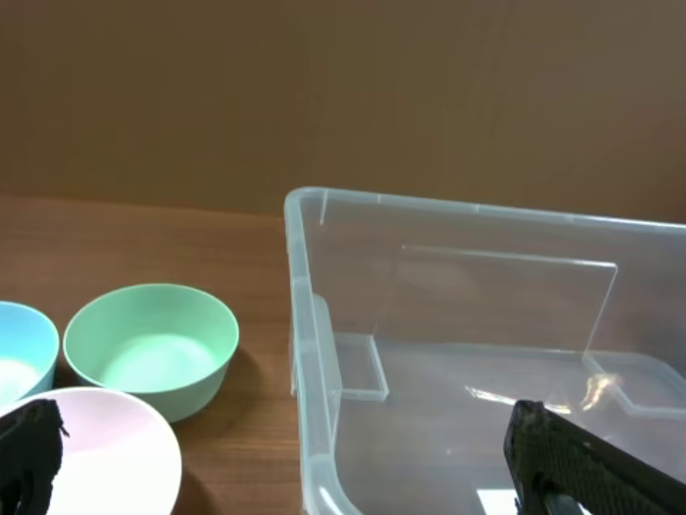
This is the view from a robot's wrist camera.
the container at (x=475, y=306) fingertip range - 34.5 cm
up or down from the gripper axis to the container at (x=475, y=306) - down
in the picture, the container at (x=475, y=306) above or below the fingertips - above
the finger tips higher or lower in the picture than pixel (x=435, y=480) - higher
